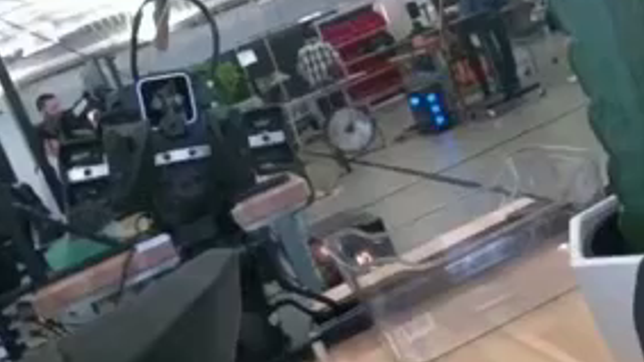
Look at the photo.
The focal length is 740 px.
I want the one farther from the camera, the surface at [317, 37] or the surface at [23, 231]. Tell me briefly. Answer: I think the surface at [317, 37].
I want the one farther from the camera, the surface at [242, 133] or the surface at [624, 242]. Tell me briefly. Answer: I think the surface at [242, 133].
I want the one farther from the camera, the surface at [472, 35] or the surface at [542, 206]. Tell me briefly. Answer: I think the surface at [472, 35].
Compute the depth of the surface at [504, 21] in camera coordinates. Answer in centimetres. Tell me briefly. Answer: It's about 505 cm away.
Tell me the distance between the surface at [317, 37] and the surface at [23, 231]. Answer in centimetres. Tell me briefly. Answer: About 328 cm apart.
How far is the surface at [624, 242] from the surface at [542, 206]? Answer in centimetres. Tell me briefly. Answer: Roughly 47 cm.
